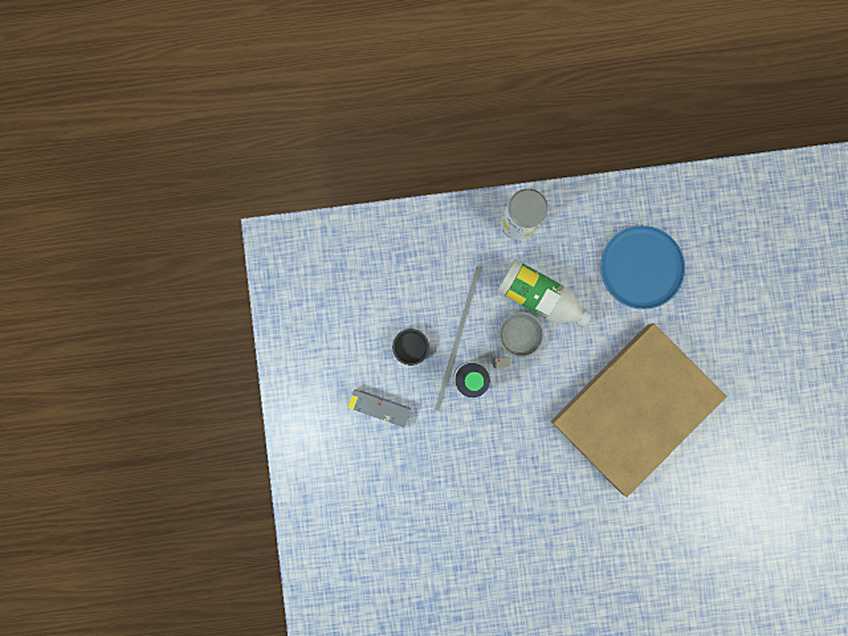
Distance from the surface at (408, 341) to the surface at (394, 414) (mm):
135
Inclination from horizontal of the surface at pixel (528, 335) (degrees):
0
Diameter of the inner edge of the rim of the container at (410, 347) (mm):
58
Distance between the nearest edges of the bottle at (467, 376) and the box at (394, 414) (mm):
89
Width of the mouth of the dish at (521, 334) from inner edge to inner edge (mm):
75
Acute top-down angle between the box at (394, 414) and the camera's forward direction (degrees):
67
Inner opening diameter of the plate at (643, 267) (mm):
147
